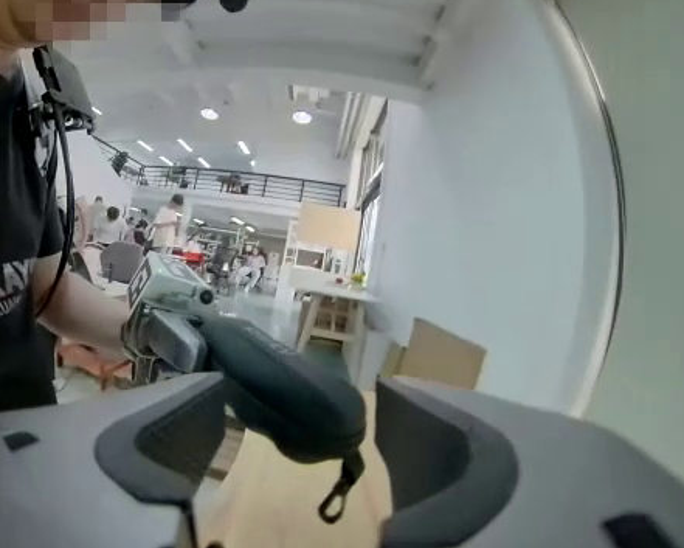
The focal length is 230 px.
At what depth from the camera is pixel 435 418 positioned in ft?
0.234

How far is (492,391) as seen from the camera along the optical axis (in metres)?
0.751

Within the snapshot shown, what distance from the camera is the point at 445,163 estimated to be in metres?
1.465

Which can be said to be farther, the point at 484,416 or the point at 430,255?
the point at 430,255

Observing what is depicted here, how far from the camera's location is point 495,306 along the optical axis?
865 mm

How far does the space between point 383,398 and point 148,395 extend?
0.332 feet

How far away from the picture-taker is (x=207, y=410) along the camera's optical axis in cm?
8.6

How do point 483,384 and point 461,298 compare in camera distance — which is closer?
point 483,384

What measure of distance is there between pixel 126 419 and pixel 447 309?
134.0 cm

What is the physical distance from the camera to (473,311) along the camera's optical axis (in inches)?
39.24

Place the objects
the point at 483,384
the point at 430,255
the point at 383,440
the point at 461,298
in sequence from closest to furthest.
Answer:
the point at 383,440
the point at 483,384
the point at 461,298
the point at 430,255

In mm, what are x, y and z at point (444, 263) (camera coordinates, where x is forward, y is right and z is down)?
(1357, 603, -60)

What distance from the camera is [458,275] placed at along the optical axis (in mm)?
1181

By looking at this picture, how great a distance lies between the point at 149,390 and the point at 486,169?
1.357 m

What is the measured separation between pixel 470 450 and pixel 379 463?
75.5 cm

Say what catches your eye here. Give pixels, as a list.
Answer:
- case [283,390]

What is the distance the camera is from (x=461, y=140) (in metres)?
1.264

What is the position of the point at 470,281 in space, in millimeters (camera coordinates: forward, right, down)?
(1066, 606, 39)
